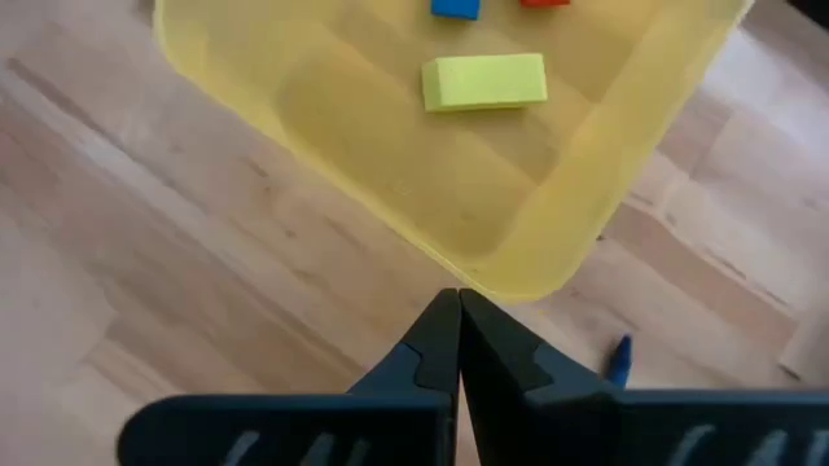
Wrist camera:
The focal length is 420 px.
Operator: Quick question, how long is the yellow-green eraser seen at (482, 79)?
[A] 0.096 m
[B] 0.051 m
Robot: [B]
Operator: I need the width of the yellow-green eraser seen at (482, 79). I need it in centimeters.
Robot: 2.2 cm
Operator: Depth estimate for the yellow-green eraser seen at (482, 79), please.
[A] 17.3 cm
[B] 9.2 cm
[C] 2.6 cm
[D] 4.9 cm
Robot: [A]
